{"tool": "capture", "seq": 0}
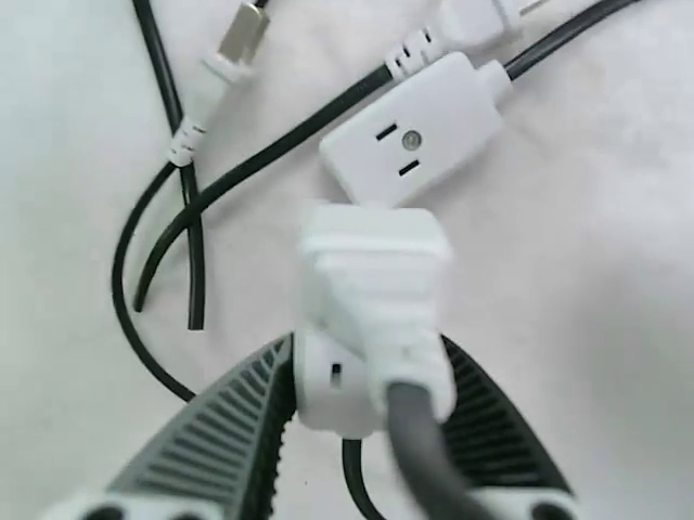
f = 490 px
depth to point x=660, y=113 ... 15.2 centimeters
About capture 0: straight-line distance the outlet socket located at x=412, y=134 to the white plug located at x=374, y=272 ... 6.0 centimeters
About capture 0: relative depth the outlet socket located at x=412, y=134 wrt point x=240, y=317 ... -4.4 centimeters
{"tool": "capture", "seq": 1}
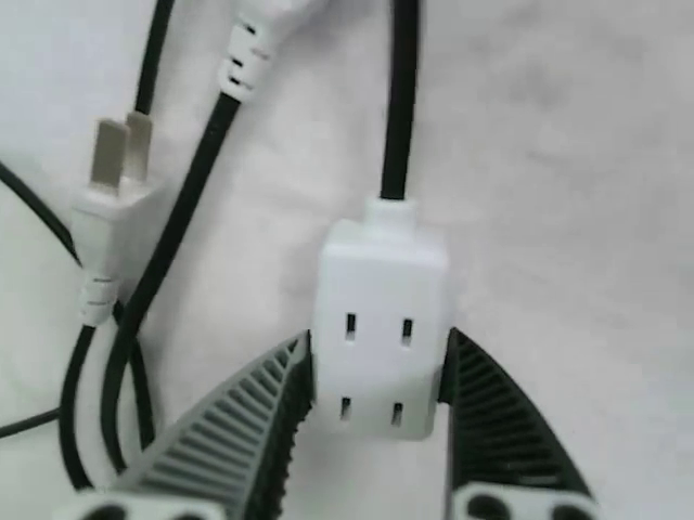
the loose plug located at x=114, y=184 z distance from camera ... 11.2 centimeters
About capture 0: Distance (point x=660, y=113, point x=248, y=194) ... 13.5 centimeters
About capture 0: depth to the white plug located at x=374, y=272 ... 9.8 centimeters
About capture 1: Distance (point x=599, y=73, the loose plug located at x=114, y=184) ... 11.1 centimeters
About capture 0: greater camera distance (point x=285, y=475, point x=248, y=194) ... point x=285, y=475
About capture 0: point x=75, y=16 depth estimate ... 15.8 centimeters
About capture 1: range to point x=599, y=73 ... 10.7 centimeters
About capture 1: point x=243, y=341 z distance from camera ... 13.7 centimeters
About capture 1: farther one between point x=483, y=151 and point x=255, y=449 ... point x=483, y=151
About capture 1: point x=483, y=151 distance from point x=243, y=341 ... 8.1 centimeters
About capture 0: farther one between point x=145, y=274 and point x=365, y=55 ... point x=145, y=274
